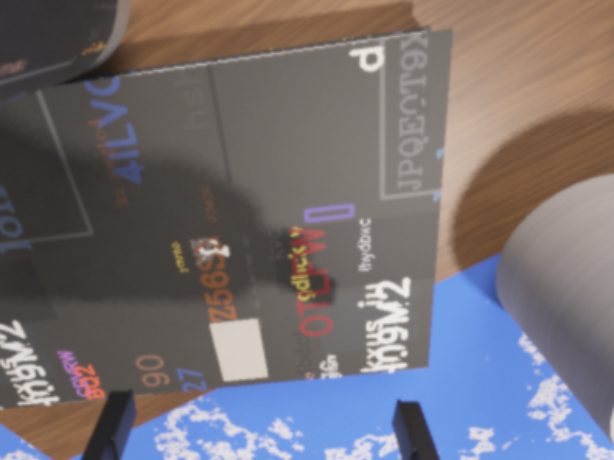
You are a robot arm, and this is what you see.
pixel (572, 328) camera distance:
16 cm
range to the book @ (184, 221):
16 cm
3D distance between pixel (420, 277) and the book @ (184, 221):
10 cm
